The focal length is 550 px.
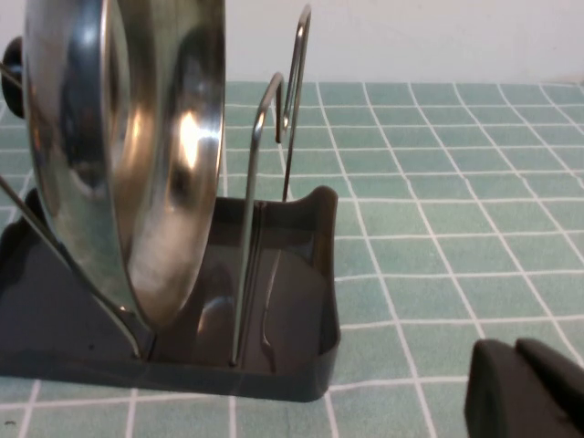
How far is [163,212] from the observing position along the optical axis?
0.323 metres

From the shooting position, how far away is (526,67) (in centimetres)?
63.5

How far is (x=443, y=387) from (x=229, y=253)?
0.551 ft

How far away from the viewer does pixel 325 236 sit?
0.397m

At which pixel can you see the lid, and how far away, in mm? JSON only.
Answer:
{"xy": [138, 155], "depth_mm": 304}

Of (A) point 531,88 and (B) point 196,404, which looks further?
(A) point 531,88

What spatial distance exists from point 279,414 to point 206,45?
213 millimetres

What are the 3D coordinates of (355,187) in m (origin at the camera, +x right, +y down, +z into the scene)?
(0.055, -0.037, 0.469)

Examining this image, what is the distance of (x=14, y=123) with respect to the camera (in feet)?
1.614

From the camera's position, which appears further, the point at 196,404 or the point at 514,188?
the point at 514,188

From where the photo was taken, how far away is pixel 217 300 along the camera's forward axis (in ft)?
1.184

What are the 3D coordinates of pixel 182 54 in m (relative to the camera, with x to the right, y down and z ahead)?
(-0.061, -0.101, 0.318)

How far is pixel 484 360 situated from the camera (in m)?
0.108

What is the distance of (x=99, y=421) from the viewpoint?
0.955ft

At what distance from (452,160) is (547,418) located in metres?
0.455

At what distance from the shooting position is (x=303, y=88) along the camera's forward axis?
590mm

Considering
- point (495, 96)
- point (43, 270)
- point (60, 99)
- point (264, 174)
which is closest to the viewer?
point (60, 99)

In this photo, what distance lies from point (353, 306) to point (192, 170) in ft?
0.447
